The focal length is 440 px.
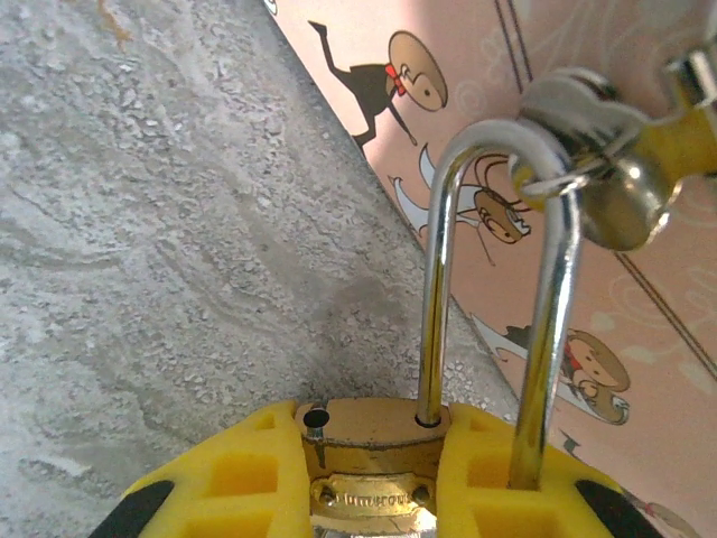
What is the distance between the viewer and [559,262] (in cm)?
5.0

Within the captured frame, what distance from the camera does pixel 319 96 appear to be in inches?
4.02

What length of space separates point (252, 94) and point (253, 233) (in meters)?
0.031

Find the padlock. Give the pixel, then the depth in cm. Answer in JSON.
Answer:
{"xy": [370, 433], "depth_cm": 7.8}

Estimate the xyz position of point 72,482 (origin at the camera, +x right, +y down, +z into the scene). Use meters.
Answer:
(-0.053, 0.040, 0.081)

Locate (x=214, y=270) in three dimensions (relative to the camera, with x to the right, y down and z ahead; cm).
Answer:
(-3.0, 0.0, 9.2)

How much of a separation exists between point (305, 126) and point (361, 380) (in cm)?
6.1

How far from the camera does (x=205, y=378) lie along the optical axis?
91mm

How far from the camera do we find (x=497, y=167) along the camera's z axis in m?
0.067

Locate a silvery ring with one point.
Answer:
(567, 181)

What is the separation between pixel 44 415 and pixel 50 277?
25 millimetres

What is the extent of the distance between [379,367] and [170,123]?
0.071 meters

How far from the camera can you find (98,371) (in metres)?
0.084

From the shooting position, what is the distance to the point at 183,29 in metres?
0.091

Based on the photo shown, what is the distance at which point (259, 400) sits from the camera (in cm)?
9.5

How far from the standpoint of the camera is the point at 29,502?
0.259 ft

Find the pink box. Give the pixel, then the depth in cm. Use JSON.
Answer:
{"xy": [527, 61], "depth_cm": 5.5}
